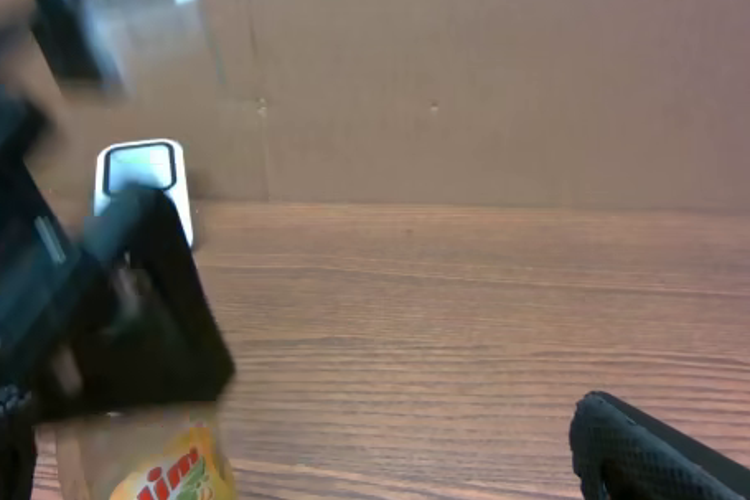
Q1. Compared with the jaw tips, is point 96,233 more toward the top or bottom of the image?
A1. top

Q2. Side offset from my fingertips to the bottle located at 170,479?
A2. left: 5.1 centimetres

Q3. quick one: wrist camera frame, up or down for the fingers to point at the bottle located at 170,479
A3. down

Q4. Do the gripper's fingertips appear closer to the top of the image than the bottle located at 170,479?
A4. yes

